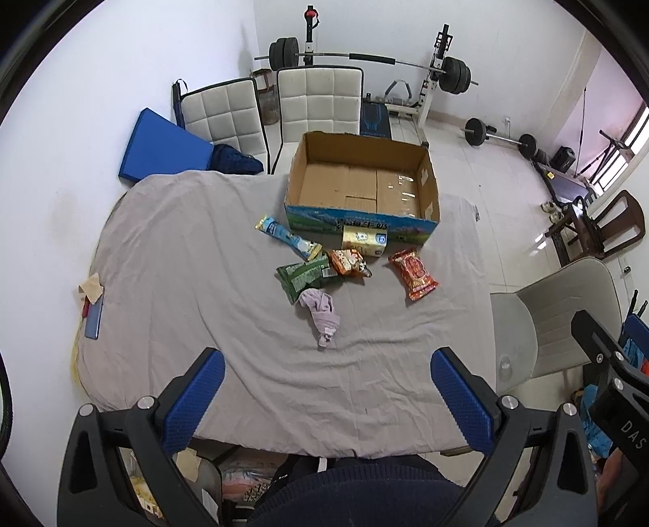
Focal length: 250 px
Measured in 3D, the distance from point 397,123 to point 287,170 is 1488mm.
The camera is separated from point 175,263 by 534mm.
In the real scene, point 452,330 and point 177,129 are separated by 1176mm, point to point.
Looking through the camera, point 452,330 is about 478mm away.
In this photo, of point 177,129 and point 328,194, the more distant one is point 177,129.
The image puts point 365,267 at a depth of 522mm.
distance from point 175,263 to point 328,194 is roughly 420mm
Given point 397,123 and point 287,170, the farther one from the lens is point 397,123.
